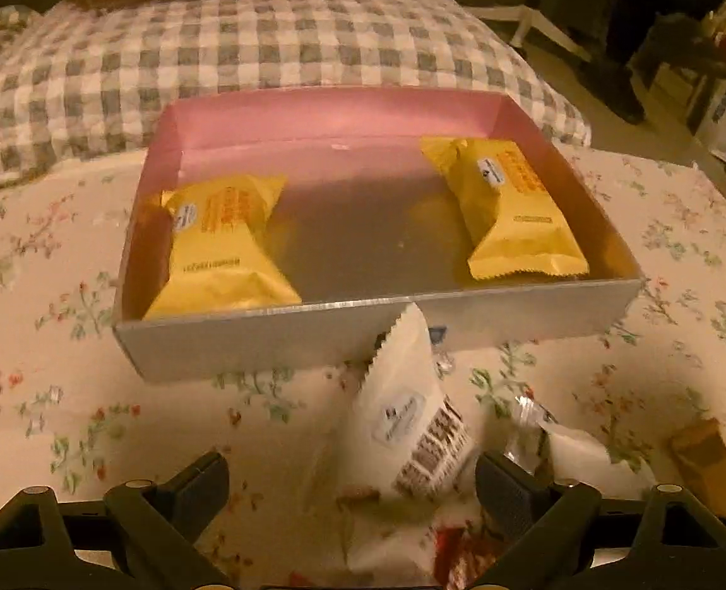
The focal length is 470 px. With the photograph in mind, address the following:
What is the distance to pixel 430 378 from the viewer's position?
0.16 m

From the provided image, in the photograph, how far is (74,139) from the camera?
0.974ft

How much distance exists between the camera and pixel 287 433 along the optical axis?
7.77 inches

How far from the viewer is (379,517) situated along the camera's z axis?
0.18m

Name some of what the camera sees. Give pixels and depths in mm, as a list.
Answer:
- grey checked cushion [239,55]: 316 mm
- shallow silver box [288,332]: 193 mm

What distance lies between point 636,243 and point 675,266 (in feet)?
0.12

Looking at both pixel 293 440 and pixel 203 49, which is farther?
pixel 203 49

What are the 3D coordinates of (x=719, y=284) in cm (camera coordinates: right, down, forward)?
(28.5, -1.7, 29.9)

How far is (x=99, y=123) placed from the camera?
0.30 metres

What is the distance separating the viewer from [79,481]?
167 millimetres

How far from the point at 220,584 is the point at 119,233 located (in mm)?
255

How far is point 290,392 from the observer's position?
0.690 feet

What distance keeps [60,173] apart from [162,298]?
0.670 ft

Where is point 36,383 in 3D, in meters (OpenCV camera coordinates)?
(-0.165, 0.040, 0.193)

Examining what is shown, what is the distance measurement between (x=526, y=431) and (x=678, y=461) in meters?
0.11

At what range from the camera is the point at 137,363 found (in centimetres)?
19.0

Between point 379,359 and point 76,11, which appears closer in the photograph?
point 379,359

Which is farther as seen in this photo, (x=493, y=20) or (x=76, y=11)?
(x=493, y=20)
